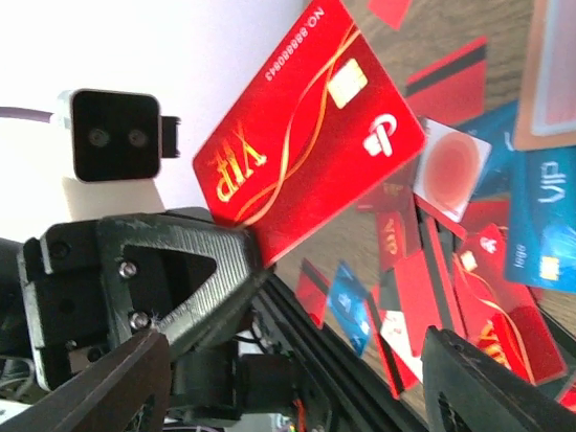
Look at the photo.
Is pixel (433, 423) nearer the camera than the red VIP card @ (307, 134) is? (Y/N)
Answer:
Y.
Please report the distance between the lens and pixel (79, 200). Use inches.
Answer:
7.3 inches.
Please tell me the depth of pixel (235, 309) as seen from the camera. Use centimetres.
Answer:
15.1 centimetres.
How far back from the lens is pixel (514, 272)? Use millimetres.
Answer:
218 millimetres.
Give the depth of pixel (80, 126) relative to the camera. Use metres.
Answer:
0.179 metres.
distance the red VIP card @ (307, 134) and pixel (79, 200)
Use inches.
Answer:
4.9 inches.
